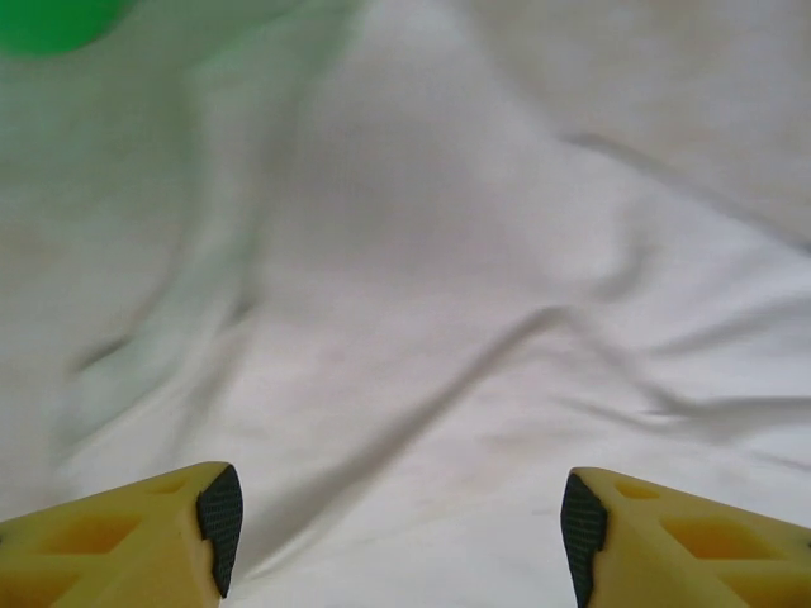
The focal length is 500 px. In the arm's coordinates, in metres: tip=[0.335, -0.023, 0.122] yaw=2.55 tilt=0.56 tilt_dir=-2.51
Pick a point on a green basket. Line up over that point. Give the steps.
Green basket: pixel (34, 25)
Going straight down, the gripper lands at: (342, 409)
Offset right in the image ≈ -0.106 m
Offset up in the image ≈ 0.129 m
Image right, in the arm's axes = (cos(yaw), sin(yaw)) = (cos(2.55), sin(2.55)) = (-0.830, 0.558)
Image up, in the arm's axes = (-sin(yaw), cos(yaw)) = (-0.558, -0.830)
Move = offset right × image right + offset up × image up = -0.106 × (-0.830, 0.558) + 0.129 × (-0.558, -0.830) = (0.016, -0.166) m
New position = tip + move = (0.335, -0.023) + (0.016, -0.166) = (0.351, -0.189) m
Length of the move = √(0.016² + (-0.166)²) = 0.167 m
Lined up to begin with (within 0.02 m)? 0.167 ≥ 0.02, so no
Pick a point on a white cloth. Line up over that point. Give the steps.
White cloth: pixel (494, 310)
Going straight down, the gripper lands at: (342, 409)
Offset right in the image ≈ 0.064 m
Offset up in the image ≈ 0.041 m
Image right, in the arm's axes = (cos(yaw), sin(yaw)) = (cos(2.55), sin(2.55)) = (-0.830, 0.558)
Image up, in the arm's axes = (-sin(yaw), cos(yaw)) = (-0.558, -0.830)
Move = offset right × image right + offset up × image up = 0.064 × (-0.830, 0.558) + 0.041 × (-0.558, -0.830) = (-0.076, 0.002) m
New position = tip + move = (0.335, -0.023) + (-0.076, 0.002) = (0.259, -0.021) m
Length of the move = √((-0.076)² + 0.002²) = 0.076 m
Lined up to begin with (within 0.02 m)? 0.076 ≥ 0.02, so no
